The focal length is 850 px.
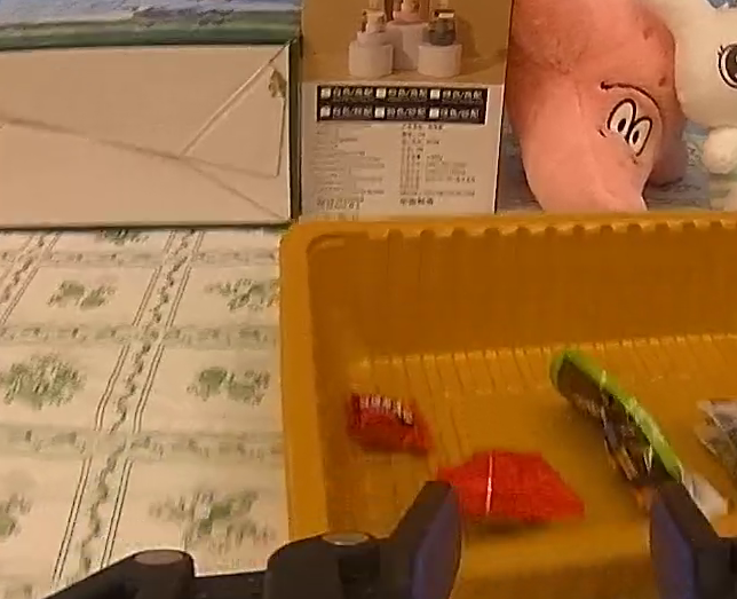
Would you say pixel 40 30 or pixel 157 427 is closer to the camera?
pixel 157 427

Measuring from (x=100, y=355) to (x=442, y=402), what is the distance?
178mm

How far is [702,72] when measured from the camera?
51.3 centimetres

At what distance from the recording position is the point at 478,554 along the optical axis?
23.7 cm

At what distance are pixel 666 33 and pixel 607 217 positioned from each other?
215 millimetres

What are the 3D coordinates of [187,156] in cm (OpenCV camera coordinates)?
(-11.7, -8.9, 52.8)

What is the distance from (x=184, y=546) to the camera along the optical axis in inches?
12.71

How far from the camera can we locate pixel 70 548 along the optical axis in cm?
32.0

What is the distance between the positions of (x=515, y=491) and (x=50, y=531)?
18.9 cm

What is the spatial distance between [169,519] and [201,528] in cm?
1.5

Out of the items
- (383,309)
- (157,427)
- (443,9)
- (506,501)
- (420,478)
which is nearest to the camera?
(506,501)

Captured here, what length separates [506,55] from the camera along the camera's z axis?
0.53 m

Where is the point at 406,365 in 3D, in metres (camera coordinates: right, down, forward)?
(0.018, 0.032, 0.419)

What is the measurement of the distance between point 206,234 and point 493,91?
206 mm

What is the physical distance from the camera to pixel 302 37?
1.686 feet

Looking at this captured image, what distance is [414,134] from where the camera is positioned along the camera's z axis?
54.7 centimetres

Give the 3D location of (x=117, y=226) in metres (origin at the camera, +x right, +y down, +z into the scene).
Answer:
(-0.168, -0.047, 0.550)

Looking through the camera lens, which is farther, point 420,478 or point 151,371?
point 151,371

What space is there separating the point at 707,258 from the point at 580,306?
0.07m

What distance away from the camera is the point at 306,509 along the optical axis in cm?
25.4

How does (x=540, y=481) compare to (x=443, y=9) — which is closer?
(x=540, y=481)

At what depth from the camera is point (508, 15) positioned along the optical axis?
1.677 feet

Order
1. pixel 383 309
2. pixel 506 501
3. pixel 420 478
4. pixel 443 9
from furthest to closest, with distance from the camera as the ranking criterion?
pixel 443 9, pixel 383 309, pixel 420 478, pixel 506 501
